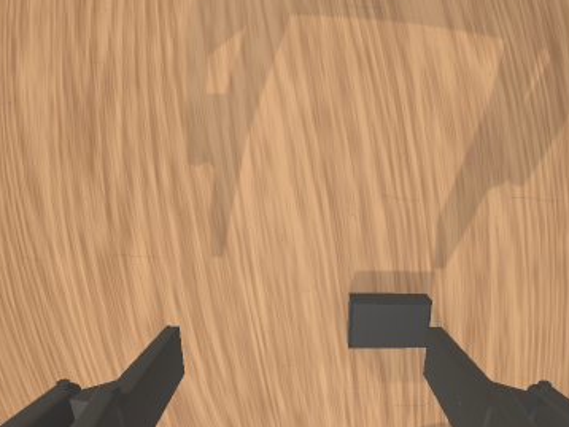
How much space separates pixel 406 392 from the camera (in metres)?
0.20

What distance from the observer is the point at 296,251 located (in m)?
0.20

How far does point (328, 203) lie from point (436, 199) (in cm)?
5.4

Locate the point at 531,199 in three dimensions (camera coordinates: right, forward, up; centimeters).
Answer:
(12.8, 18.2, 1.0)

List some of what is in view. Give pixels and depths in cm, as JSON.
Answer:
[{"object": "block", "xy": [388, 319], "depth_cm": 17.9}]

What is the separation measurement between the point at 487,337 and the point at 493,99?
127 millimetres

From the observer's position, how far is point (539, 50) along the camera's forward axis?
0.17 m

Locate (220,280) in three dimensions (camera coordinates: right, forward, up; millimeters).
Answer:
(-33, 202, -34)

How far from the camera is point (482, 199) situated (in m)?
0.18

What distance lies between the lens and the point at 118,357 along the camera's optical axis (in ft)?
0.70

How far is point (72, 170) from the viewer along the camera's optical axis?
20.5cm

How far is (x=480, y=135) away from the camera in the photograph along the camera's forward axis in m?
0.18

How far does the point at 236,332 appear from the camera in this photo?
203 millimetres
